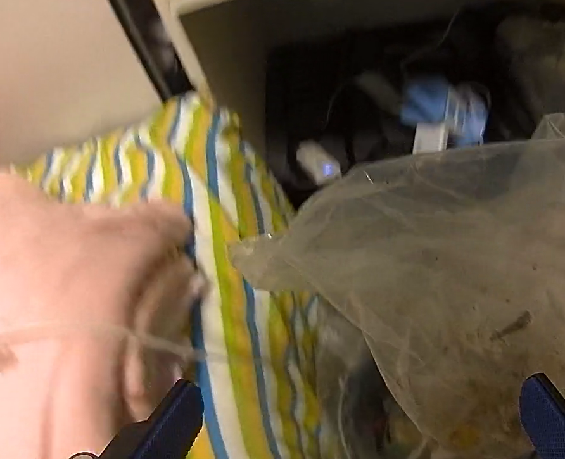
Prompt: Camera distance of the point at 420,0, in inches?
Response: About 34.6 in from the camera.

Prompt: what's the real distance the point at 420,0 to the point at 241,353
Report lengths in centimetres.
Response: Somewhere around 99.4 cm.

